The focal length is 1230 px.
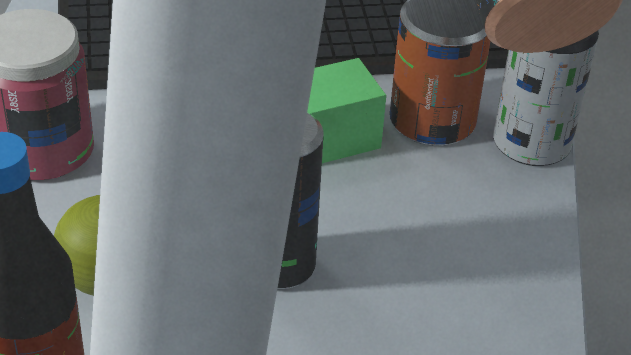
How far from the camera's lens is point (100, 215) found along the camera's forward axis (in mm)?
456

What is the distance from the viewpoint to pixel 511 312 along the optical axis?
2.904 ft

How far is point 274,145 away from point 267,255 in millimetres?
50

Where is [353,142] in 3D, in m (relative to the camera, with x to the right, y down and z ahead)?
(0.031, -0.028, 0.995)

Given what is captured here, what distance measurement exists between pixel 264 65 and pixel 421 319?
0.507 meters

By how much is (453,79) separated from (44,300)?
1.332ft

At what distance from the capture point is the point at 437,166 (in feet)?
3.279

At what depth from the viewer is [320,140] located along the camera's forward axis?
817 millimetres

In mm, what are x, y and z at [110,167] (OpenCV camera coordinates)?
(-72, -4, 437)

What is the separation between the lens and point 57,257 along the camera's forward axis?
2.284ft

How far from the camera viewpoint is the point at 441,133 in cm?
100.4

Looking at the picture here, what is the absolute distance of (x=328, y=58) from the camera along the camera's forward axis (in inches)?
42.37

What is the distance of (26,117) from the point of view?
918mm

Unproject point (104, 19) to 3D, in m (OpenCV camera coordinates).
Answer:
(-0.187, -0.140, 1.100)

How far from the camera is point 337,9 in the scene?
1.128 metres
